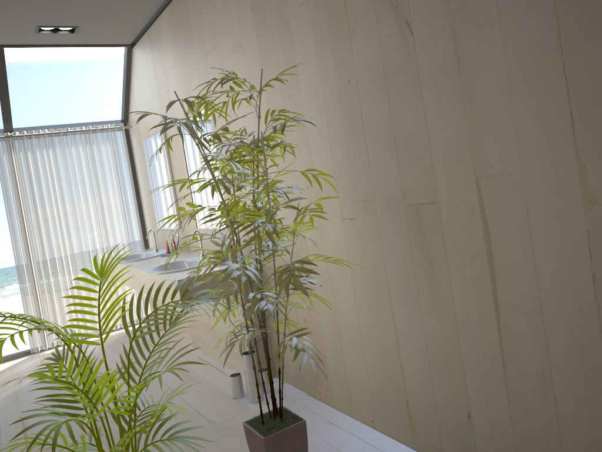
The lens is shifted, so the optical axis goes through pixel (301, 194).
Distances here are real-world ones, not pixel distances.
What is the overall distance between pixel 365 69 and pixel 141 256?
345 cm

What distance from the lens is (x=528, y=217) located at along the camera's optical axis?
164cm

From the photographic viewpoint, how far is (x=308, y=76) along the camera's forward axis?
100 inches

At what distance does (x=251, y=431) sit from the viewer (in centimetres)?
216

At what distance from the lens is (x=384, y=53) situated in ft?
6.80

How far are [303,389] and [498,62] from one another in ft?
7.29

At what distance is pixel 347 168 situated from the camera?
240cm

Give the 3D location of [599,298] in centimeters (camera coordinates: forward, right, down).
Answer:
(149, 85, 29)

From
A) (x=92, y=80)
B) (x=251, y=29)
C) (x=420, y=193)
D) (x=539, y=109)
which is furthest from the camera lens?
(x=92, y=80)

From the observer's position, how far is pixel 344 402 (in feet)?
8.94

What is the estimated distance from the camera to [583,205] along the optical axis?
148 cm

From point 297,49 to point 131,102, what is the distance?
10.4 ft

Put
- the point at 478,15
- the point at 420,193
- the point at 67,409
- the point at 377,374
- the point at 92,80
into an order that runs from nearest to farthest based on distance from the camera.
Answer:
1. the point at 478,15
2. the point at 420,193
3. the point at 377,374
4. the point at 67,409
5. the point at 92,80

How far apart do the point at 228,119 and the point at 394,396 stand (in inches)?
77.0

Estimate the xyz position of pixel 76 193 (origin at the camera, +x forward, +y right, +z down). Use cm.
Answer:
(514, -222, -1)

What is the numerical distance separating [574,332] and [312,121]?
149 cm

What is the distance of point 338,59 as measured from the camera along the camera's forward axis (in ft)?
7.62

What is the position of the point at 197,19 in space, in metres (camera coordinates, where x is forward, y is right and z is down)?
(3.56, -0.71, -1.20)

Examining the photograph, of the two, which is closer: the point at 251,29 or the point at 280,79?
the point at 280,79

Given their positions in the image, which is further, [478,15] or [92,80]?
[92,80]

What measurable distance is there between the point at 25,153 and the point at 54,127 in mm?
402

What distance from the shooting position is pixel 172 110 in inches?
168

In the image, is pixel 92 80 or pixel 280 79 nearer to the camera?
pixel 280 79
